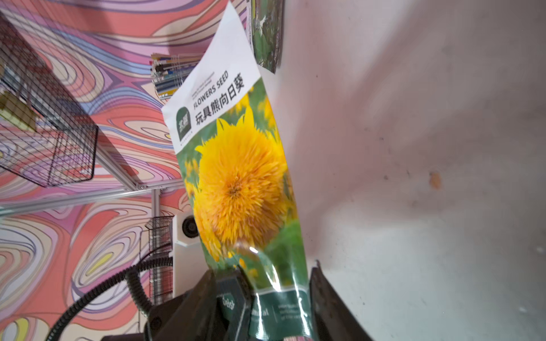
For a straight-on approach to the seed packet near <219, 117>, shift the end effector 31 mm left and 61 mm up.
